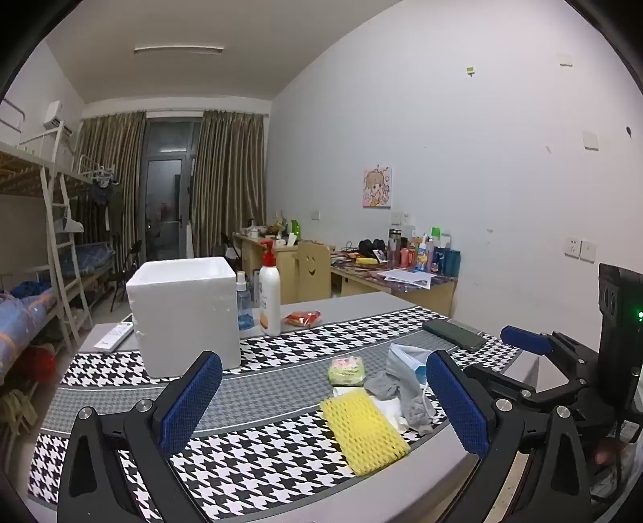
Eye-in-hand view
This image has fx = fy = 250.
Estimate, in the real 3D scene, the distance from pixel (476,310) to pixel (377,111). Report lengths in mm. Roughly 1630 mm.
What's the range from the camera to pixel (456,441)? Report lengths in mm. The depth is 234 mm.
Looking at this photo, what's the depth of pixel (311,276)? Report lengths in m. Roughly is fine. Looks like 1.48 m.
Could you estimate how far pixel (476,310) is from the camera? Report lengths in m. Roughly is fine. 1.18 m.
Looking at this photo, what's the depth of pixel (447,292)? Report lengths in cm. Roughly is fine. That's 125 cm.
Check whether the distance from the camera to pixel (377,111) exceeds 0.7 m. Yes
